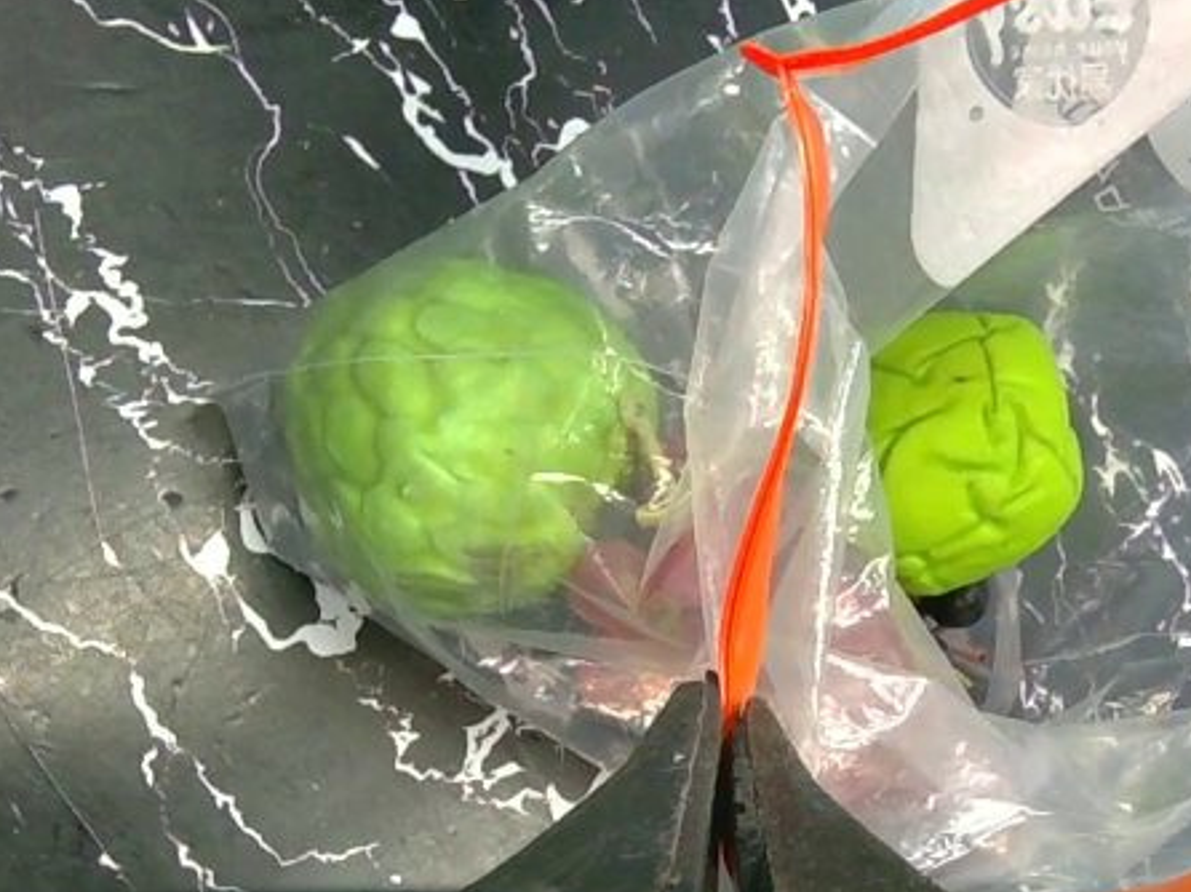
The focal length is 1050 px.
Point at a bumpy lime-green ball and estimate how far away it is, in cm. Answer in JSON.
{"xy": [468, 401], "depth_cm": 19.5}
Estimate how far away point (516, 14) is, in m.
0.287
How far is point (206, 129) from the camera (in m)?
0.239
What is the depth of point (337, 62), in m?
0.257
